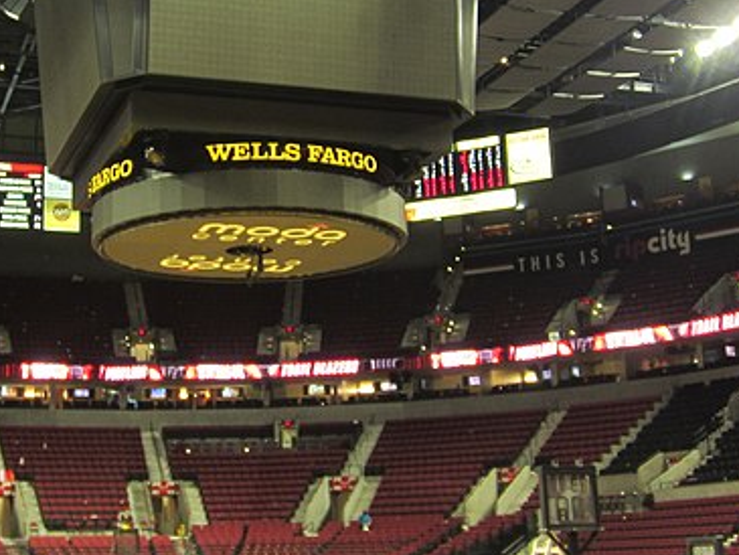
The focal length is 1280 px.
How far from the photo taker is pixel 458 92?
1127cm

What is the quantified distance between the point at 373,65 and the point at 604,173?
108ft

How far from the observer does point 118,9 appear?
10294mm

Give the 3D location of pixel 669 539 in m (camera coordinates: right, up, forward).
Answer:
(7.23, -6.38, 32.63)

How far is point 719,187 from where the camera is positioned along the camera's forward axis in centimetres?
4203

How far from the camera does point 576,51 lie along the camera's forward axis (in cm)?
2901

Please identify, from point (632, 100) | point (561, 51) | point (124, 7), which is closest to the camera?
point (124, 7)

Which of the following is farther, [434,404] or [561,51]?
[434,404]

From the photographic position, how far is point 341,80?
1079 centimetres

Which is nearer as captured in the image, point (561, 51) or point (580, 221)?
point (561, 51)

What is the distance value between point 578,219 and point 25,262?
63.9 ft

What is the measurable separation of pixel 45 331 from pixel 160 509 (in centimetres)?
784

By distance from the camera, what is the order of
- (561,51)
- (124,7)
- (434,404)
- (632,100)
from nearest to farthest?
(124,7), (561,51), (632,100), (434,404)

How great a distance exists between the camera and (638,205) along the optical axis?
42488 millimetres

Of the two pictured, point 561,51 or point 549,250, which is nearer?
point 561,51

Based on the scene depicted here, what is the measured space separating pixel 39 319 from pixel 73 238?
3.33 m

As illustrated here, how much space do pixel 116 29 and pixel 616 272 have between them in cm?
3489

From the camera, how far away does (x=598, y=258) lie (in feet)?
145

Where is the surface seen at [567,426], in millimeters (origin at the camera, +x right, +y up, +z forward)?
(6072, -4592, 40928)

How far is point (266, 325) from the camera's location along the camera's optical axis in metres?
45.9

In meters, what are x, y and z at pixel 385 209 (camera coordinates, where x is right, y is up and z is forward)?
(0.14, 0.63, 11.95)

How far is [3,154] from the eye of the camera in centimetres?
4114

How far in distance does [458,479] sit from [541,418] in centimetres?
358
